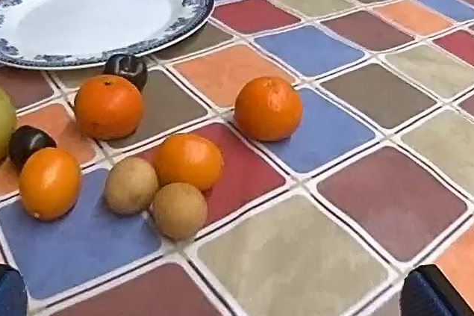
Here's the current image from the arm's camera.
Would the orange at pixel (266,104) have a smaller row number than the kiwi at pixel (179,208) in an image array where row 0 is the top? Yes
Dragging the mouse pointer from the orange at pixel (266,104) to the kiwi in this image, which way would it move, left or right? Left
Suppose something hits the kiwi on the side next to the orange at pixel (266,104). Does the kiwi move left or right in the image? Left
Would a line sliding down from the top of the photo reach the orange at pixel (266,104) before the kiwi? Yes
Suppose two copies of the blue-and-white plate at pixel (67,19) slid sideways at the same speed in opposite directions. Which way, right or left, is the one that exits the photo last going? Right
